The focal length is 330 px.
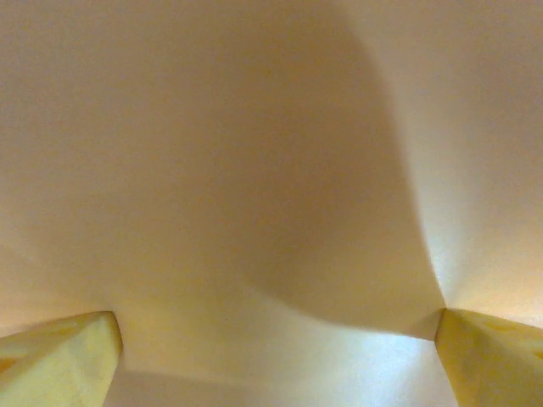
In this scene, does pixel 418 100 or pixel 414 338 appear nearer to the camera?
pixel 418 100

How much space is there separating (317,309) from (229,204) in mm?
38

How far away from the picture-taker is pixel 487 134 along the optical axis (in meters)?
0.072

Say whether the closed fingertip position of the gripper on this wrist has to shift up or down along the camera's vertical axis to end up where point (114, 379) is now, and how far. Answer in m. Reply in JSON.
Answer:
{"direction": "down", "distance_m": 0.019}

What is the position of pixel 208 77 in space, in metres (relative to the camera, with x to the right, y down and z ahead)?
(-0.013, -0.026, 0.068)

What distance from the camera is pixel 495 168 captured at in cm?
7.5

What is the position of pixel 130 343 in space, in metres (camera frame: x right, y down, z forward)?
(-0.041, 0.041, 0.096)

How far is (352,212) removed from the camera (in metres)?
0.079

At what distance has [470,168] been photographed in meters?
0.075

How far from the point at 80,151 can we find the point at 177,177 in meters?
0.022

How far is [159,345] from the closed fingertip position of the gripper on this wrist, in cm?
3.5

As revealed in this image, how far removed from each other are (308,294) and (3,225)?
0.079m

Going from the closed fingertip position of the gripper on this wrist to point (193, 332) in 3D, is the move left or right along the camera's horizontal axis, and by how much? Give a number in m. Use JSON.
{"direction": "left", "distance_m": 0.024}

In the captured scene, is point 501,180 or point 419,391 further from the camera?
point 419,391

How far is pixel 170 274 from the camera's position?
86 mm

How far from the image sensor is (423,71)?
2.65 inches

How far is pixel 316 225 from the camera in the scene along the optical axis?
8.1 cm

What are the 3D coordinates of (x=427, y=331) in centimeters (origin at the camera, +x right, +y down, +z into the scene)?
(4.3, 3.6, 9.3)

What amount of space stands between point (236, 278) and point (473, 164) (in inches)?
2.47

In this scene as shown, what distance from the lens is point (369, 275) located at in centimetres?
8.6

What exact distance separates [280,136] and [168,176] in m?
0.027

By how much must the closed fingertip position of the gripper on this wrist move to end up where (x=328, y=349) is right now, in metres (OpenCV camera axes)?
(0.015, 0.007, 0.002)

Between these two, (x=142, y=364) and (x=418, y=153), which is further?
(x=142, y=364)

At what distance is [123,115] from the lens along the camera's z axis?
0.071m

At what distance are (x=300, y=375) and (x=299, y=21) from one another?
0.308 ft
